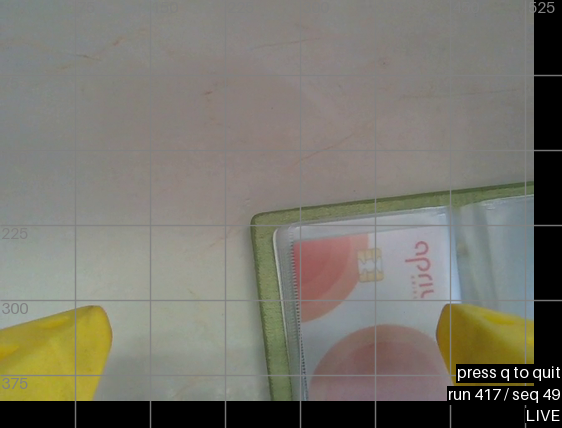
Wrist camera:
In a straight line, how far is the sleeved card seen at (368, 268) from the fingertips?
4.5 centimetres

